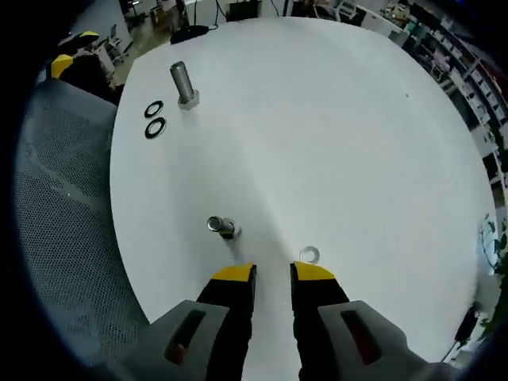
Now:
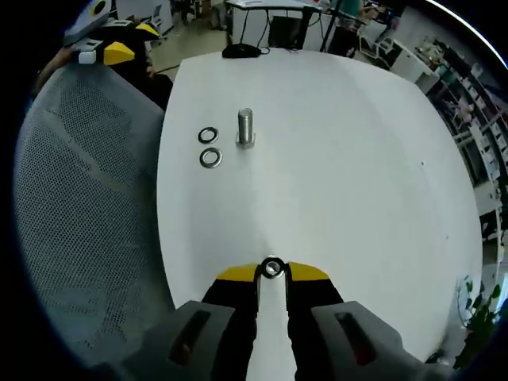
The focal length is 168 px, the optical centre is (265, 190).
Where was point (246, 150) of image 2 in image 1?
[191, 109]
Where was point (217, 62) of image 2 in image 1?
[166, 49]
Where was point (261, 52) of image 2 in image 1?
[209, 29]
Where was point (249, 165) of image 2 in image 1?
[195, 122]
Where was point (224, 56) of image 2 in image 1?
[172, 42]
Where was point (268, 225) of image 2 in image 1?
[222, 181]
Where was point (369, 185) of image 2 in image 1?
[349, 116]
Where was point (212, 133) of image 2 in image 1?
[157, 106]
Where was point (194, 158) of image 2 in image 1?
[140, 133]
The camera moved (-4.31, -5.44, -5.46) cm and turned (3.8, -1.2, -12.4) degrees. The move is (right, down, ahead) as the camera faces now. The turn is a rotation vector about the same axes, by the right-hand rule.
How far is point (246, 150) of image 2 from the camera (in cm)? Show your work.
Same point in image 1: (191, 109)
Lens distortion: too large to triangulate
Estimated depth: about 26.1 cm
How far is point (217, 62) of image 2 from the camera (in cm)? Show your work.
Same point in image 1: (166, 49)
Lens distortion: too large to triangulate
Estimated depth: about 35.9 cm
